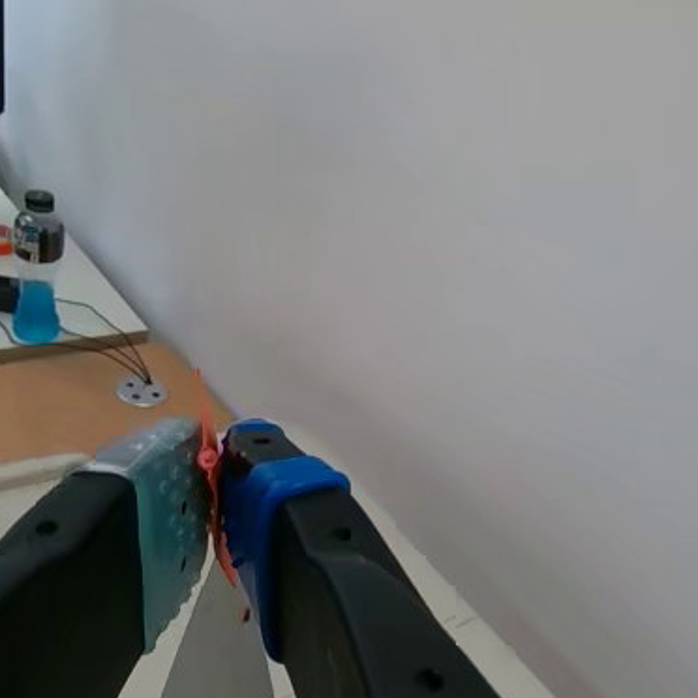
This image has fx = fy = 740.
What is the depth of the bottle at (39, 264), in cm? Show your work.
Physical span ~ 22.7 cm
Edges: (39, 190), (39, 342)
Apparent span = 342 - 190 = 152 px
Depth = focal length * physical span / apparent span = 740 * 22.7 / 152 = 110.5 cm
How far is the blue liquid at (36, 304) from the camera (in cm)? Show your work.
Physical span ~ 9.2 cm
Edges: (36, 280), (36, 342)
Apparent span = 342 - 280 = 62 px
Depth = focal length * physical span / apparent span = 740 * 9.2 / 62 = 109.8 cm
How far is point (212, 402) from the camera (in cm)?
109.5
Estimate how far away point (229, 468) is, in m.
0.120
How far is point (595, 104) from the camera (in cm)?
56.2
